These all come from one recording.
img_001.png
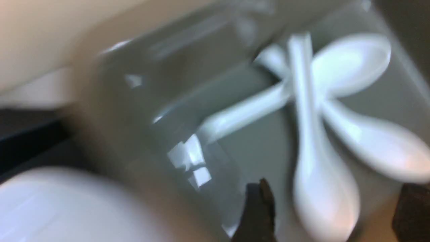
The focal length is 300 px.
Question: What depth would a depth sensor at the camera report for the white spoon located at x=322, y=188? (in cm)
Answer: ~23.7cm.

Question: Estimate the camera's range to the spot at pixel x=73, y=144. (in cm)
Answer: ~20.9cm.

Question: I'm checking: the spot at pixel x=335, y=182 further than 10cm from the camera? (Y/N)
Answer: Y.

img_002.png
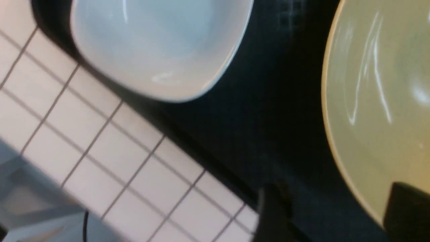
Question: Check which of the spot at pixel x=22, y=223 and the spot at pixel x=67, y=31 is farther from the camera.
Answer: The spot at pixel x=22, y=223.

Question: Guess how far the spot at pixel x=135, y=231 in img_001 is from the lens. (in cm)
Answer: ~19.7cm.

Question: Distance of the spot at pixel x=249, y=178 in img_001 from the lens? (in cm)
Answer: ~23.1cm.

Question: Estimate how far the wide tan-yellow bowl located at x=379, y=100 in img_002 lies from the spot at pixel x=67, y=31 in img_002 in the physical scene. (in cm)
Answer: ~26.7cm.

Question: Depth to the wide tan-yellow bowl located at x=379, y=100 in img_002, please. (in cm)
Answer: ~24.7cm.

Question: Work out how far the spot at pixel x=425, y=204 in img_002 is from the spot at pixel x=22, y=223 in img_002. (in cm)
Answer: ~38.4cm.

